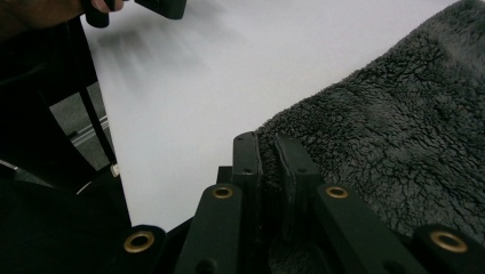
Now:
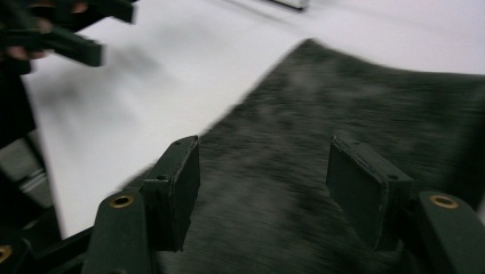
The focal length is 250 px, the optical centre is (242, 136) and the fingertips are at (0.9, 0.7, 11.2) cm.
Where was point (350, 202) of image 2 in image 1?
out of view
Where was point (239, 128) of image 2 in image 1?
[373, 101]
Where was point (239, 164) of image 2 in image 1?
[385, 155]
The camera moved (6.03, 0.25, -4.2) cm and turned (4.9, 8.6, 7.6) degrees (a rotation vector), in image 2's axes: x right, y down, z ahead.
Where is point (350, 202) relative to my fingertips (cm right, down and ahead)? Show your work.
Match in image 1: out of view, so can't triangulate
Depth ~ 8.6 cm
Right of the camera = (x - centre x) * depth / focal length = (350 - 242) * 8.6 / 250 = 3.7 cm
Down from the camera = (y - centre y) * depth / focal length = (202 - 136) * 8.6 / 250 = 2.3 cm
Offset = (right, down, depth) - fingertips = (3.7, 2.3, 8.6) - (0.9, 0.7, 11.2) = (2.8, 1.6, -2.6) cm
Between the fingers? maybe
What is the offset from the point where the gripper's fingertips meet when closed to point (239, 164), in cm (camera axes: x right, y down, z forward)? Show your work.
Match in image 1: (385, 155)
Lens distortion: small
Without the rotation = (385, 155) rotated by (-4.9, -8.6, -7.6) degrees = (342, 159)
Parallax in x = 342 - 239 = 103 px
Pixels from centre = 342 - 242 = 100 px
Depth = (focal length * move right - pixels from centre * move ahead) / parallax = (250 * 6.03 - 100 * (-4.2)) / 103 = (1507.5 - (-420)) / 103 = 1927.5 / 103 = 18.7 cm
Right of the camera = (x - centre x) * depth / focal length = (239 - 242) * 18.7 / 250 = -0.2 cm
Down from the camera = (y - centre y) * depth / focal length = (164 - 136) * 18.7 / 250 = 2.1 cm
Offset = (right, down, depth) - fingertips = (-0.2, 2.1, 18.7) - (0.9, 0.7, 11.2) = (-1.1, 1.4, 7.5) cm
Between the fingers? no
